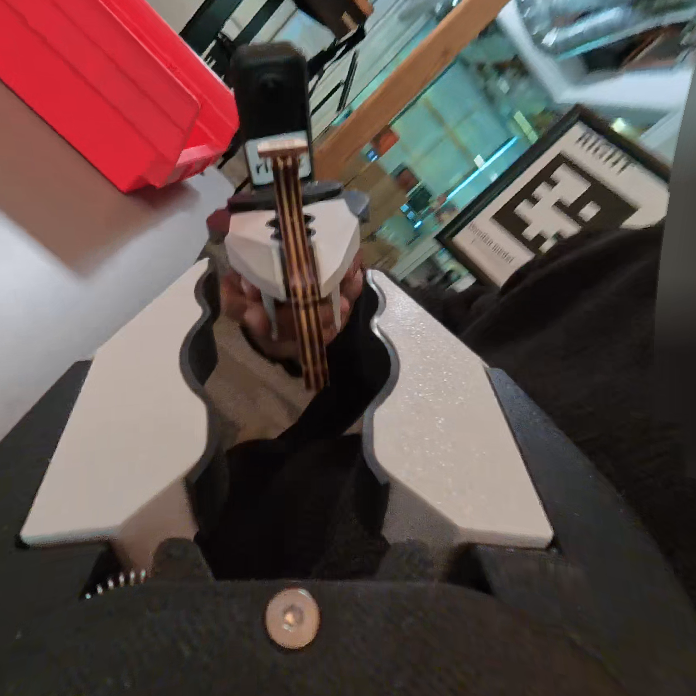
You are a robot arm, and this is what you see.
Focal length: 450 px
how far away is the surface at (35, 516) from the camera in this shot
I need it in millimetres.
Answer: 62 mm.
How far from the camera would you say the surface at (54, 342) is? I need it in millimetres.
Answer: 207 mm.
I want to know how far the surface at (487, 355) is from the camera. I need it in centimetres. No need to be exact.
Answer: 31 cm.
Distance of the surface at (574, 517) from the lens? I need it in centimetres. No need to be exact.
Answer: 7 cm.
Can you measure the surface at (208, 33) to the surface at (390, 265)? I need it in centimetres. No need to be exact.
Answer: 335 cm.
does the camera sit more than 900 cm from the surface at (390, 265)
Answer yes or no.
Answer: No.
